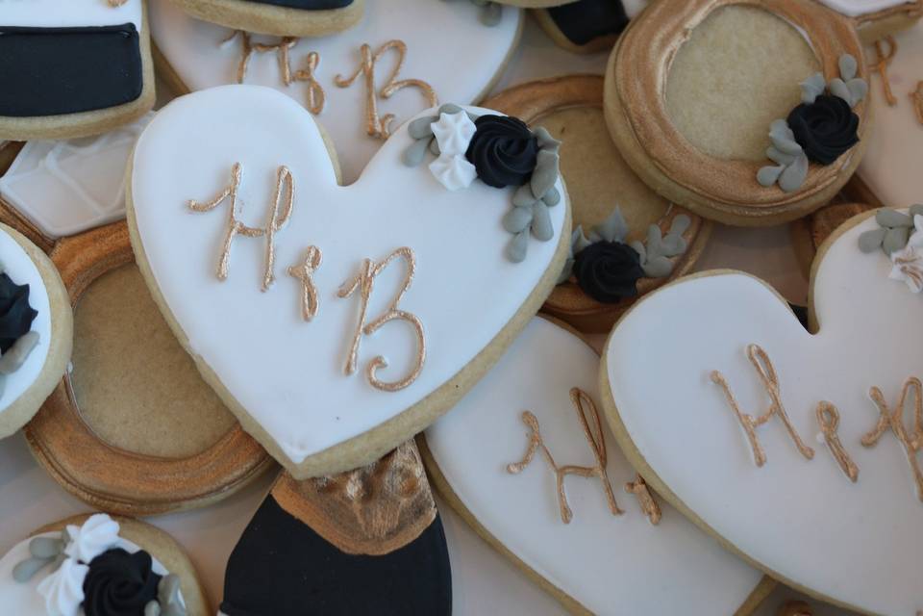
Give your best guess for how wide the heart-shaped cookie seen at (336, 267) is.
a) 22.6 cm
b) 13.9 cm
c) 8.5 cm
=> c
Determine the physical width of the black icing rose seen at (503, 151).
=> 1.4 cm
depth of the oval cookie seen at (133, 398)
a) 27.7 cm
b) 60.4 cm
c) 12.7 cm
d) 5.8 cm
=> a
the depth at the cookie decoration cluster seen at (493, 166)?
a) 108.6 cm
b) 27.1 cm
c) 13.5 cm
d) 54.2 cm
=> b
